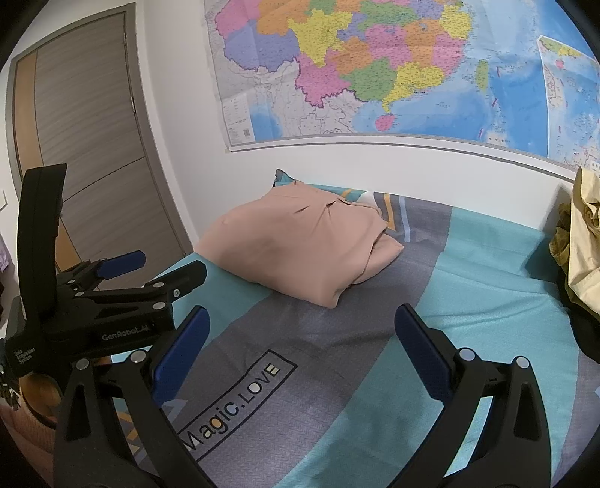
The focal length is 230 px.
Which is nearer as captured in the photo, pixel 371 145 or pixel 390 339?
pixel 390 339

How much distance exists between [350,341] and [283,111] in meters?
0.449

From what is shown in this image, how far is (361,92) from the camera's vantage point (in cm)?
30.4

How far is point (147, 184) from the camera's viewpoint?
109.5 centimetres

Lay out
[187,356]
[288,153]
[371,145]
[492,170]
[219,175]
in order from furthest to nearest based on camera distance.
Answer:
[219,175] → [288,153] → [371,145] → [492,170] → [187,356]

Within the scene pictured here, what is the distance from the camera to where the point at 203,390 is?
180 millimetres

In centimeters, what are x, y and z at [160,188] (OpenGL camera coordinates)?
(-81.9, 34.2, -115.5)

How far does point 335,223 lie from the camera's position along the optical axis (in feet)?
1.040

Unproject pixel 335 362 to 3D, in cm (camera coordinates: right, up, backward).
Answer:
(3.2, -10.4, -19.0)

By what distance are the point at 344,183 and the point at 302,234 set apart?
7.36 inches

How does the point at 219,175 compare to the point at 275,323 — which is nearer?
the point at 275,323

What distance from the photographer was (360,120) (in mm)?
338

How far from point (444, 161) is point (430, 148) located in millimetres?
29

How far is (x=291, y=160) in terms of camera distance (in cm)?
50.4

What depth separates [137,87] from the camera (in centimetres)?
83.3

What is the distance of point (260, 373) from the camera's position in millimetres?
193

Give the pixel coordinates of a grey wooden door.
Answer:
(94, 150)

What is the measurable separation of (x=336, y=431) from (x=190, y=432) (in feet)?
0.421
